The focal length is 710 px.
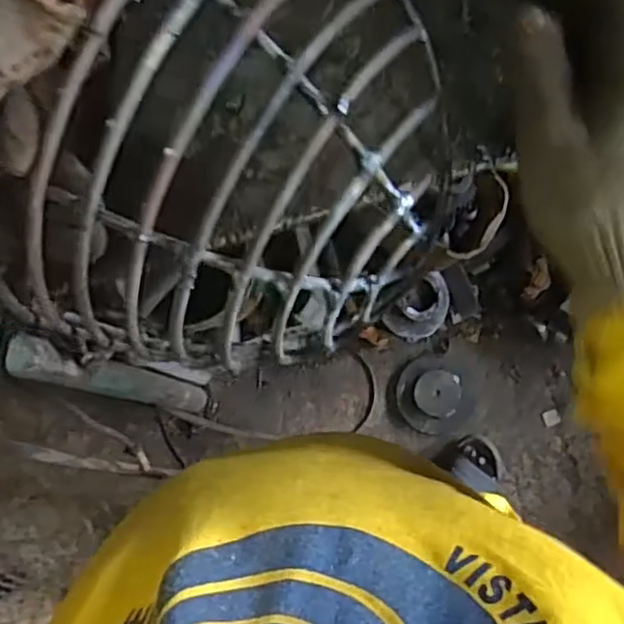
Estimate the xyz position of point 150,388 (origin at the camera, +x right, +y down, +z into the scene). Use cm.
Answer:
(-24.4, 12.5, 116.5)

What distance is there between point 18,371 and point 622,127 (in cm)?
68.9

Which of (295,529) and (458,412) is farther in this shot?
(458,412)

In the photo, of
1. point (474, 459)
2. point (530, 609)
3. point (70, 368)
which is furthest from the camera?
point (474, 459)

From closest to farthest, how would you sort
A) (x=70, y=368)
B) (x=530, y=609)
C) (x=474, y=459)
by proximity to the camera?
(x=530, y=609) < (x=70, y=368) < (x=474, y=459)

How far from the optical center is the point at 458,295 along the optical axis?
4.106ft

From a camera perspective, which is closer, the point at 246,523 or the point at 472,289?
the point at 246,523

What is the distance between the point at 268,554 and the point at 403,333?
947mm

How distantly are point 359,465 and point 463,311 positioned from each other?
95.4cm

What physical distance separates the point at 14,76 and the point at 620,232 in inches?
9.00

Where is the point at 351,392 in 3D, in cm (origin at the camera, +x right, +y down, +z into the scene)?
(7.7, 15.1, 130.9)

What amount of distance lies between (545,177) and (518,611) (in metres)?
0.180

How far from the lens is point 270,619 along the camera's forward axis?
25.7 centimetres

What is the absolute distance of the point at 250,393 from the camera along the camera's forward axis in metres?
1.358

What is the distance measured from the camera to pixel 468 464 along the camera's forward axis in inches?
47.25

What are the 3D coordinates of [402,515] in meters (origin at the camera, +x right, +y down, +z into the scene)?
(0.041, 0.091, 0.308)

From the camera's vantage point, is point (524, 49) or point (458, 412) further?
point (458, 412)

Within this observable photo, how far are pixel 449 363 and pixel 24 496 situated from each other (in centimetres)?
83.2

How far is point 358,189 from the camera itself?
0.952 ft

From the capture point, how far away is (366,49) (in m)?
0.476

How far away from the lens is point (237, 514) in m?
0.305

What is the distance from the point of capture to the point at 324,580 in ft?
0.893

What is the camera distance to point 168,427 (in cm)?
135.8
